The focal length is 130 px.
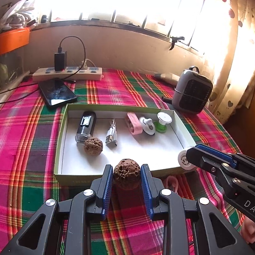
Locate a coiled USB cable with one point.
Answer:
[111, 134]

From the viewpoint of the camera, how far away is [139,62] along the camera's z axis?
56.5 centimetres

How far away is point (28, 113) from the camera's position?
227 mm

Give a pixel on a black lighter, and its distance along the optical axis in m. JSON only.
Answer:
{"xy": [85, 127], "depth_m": 0.207}

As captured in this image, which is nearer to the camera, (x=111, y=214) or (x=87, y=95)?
(x=111, y=214)

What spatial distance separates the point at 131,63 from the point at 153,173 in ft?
1.781

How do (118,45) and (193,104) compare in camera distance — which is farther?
(118,45)

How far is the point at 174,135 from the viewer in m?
0.280

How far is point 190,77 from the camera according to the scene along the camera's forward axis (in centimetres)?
30.3

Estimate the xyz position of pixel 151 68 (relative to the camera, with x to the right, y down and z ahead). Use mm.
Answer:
(123, -304, 597)

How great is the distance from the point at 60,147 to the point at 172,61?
26.00 inches

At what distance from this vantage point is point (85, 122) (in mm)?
216

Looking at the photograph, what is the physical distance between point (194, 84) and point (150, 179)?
32.7 centimetres

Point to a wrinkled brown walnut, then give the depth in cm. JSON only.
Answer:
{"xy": [126, 174], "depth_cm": 11.2}

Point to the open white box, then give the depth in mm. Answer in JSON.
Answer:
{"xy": [60, 140], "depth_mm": 170}

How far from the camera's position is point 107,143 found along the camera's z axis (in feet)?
0.714

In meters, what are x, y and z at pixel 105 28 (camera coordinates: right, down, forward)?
(-0.091, -0.427, 0.415)

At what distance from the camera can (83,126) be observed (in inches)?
8.18

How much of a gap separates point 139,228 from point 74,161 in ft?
0.452

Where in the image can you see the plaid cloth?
(13, 140)

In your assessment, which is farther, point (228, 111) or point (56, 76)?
point (228, 111)

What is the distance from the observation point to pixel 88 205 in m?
0.068
